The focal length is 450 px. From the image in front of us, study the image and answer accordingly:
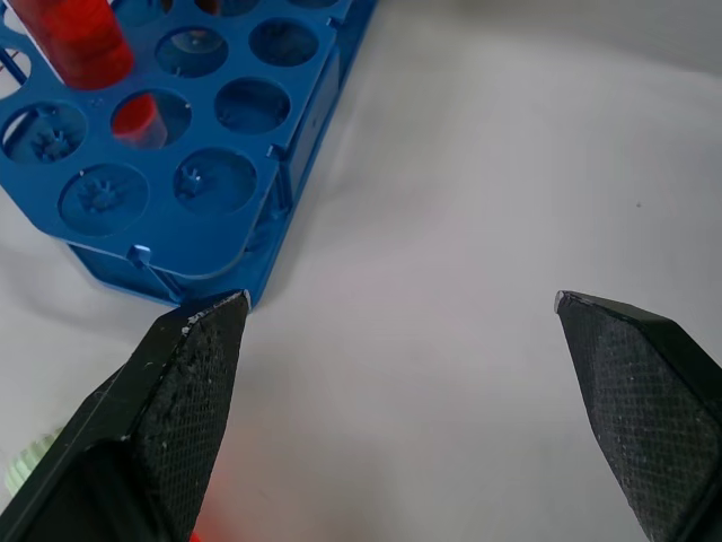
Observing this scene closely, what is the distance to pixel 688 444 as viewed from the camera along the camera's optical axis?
6.1 cm

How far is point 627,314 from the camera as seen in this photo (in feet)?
0.253

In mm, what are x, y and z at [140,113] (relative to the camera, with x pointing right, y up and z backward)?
(-82, 59, -163)

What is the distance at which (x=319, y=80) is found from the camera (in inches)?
6.78

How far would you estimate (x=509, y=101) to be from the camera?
231 millimetres

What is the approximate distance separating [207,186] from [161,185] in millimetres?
16

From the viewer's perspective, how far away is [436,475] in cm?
15.3

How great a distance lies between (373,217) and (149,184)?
3.65 inches

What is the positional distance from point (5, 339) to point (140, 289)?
0.188 ft

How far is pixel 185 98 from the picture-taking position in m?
0.156

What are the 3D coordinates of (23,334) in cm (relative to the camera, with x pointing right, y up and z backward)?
(-12.9, -2.4, -16.8)

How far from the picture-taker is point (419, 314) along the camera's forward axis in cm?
18.1

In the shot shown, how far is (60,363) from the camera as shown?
165mm

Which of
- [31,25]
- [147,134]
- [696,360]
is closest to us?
[696,360]

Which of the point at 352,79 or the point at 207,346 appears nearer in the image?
the point at 207,346

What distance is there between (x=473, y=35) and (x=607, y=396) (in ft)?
0.751

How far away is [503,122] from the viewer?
0.225 metres

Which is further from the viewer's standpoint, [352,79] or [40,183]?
[352,79]

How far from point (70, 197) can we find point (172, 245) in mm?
41

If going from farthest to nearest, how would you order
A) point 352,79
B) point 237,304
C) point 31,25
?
point 352,79 > point 31,25 > point 237,304

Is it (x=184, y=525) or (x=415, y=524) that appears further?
(x=415, y=524)

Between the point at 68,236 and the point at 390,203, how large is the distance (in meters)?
0.125

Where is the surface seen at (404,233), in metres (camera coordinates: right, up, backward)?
(0.019, 0.017, -0.197)
